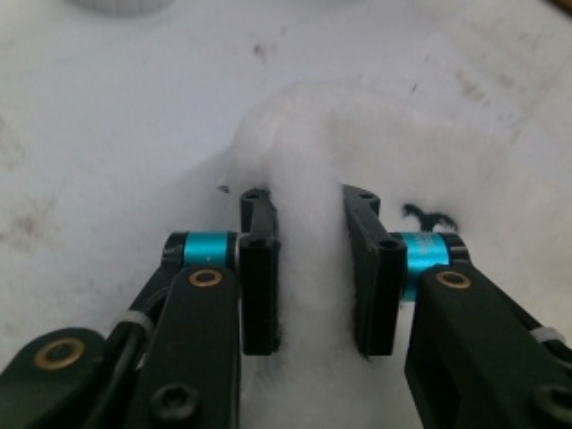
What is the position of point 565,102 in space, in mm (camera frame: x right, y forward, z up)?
(164, 232, 66)

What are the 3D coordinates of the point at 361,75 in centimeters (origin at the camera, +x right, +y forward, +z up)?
(3.8, 19.7, 7.0)

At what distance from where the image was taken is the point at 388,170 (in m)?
0.16

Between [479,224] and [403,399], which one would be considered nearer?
[403,399]

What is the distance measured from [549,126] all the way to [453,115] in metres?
0.06

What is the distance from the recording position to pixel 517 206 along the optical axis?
0.17 m

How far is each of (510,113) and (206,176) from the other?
0.17 metres

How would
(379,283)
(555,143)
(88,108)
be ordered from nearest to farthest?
(379,283) → (88,108) → (555,143)

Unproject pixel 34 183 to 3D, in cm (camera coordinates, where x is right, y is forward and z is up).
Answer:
(-8.4, 12.6, 1.0)

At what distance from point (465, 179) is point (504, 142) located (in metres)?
0.05

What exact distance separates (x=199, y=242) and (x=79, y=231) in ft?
0.19

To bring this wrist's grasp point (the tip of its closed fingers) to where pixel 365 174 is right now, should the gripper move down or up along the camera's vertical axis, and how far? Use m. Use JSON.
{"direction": "up", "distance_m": 0.024}

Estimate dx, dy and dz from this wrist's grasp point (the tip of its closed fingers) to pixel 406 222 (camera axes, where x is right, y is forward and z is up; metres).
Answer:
(0.044, 0.047, 0.004)

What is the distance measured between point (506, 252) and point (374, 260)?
0.359ft

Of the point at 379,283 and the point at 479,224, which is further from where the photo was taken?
the point at 479,224

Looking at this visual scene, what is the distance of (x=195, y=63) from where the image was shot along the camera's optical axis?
0.564ft

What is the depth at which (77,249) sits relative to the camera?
119mm

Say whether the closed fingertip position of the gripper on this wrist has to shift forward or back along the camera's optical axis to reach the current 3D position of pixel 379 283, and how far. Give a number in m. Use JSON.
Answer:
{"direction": "back", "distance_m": 0.032}

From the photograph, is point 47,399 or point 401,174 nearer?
point 47,399

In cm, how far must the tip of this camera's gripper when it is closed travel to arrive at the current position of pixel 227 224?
3.3

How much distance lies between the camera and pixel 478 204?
16.8cm

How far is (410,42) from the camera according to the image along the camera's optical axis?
0.732ft

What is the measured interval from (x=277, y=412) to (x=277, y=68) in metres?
0.15

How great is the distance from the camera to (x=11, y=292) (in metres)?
0.11

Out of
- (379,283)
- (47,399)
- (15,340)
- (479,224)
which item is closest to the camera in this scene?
(47,399)

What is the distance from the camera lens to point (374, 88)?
0.19 meters

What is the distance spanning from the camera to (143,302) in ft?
0.24
